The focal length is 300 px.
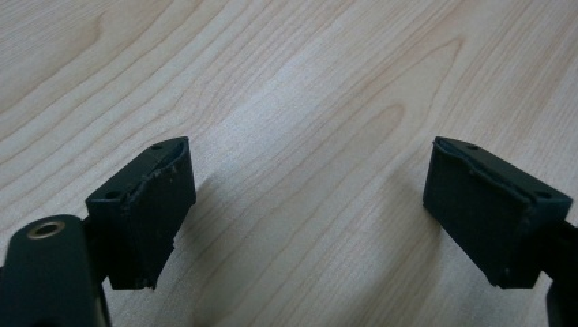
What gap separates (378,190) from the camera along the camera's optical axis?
0.339ft

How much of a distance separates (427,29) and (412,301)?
0.12 m

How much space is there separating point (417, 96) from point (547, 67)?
0.199 ft

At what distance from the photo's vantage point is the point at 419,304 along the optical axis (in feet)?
0.29

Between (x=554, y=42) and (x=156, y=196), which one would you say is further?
(x=554, y=42)

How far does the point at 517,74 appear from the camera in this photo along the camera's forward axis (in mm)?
125

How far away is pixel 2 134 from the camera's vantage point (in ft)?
0.37

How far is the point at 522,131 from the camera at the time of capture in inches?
4.46

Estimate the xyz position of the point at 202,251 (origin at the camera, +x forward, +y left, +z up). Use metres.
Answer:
(0.095, 0.028, -0.028)

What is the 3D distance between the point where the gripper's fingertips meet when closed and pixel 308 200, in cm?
1.5

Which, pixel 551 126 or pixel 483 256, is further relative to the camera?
pixel 551 126

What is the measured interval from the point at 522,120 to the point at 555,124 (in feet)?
0.04

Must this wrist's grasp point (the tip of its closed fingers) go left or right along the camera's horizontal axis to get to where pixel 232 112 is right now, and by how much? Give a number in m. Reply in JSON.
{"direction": "left", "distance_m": 0.032}

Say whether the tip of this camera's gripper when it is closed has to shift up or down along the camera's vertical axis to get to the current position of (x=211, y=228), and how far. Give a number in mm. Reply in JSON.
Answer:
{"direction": "down", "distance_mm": 19}

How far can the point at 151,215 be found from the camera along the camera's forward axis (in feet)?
0.22

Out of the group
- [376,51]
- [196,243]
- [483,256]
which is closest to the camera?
[483,256]

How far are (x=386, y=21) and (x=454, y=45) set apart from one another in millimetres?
32

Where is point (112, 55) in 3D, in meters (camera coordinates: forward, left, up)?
(0.128, 0.077, 0.047)

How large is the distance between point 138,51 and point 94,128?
0.04 meters

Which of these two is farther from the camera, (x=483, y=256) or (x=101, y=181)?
(x=101, y=181)

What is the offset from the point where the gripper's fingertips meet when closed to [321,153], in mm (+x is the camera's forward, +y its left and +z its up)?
(-3, -2, 6)

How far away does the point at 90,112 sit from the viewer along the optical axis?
0.12m

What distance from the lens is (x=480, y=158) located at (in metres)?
0.07

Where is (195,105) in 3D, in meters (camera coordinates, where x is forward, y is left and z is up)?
(0.117, 0.037, 0.023)

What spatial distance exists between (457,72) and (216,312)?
130 mm

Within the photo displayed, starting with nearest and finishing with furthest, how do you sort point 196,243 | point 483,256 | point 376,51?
point 483,256, point 196,243, point 376,51

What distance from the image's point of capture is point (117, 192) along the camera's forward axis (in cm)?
6.2
